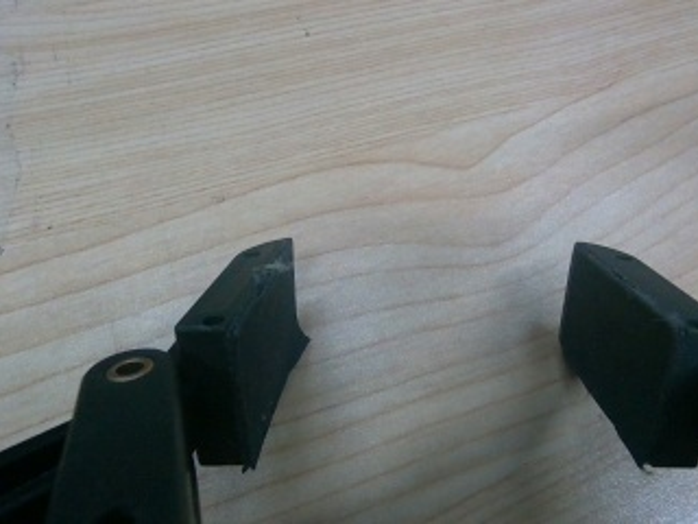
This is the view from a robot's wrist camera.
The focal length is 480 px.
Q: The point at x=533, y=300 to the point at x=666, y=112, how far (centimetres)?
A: 7.8 centimetres.
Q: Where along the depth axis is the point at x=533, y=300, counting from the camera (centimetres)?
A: 11.0 centimetres.
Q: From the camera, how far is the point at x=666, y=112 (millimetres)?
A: 134 millimetres.
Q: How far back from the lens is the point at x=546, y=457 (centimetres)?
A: 9.4 centimetres.
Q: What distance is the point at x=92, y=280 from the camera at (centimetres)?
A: 12.3 centimetres.
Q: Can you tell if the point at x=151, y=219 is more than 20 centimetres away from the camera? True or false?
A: False.
